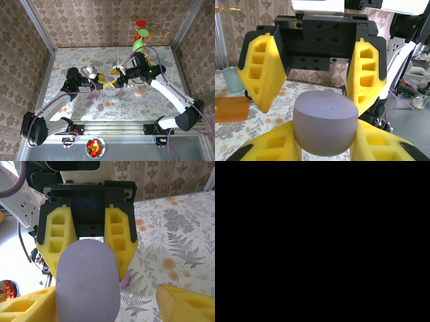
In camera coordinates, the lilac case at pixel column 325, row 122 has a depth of 62 millimetres.
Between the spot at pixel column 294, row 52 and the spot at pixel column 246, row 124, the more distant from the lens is the spot at pixel column 246, row 124.
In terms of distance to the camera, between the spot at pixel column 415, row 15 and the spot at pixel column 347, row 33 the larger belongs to the spot at pixel column 415, row 15.
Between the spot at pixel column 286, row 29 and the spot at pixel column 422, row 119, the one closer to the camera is the spot at pixel column 286, row 29.
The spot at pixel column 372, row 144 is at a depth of 70 millimetres.
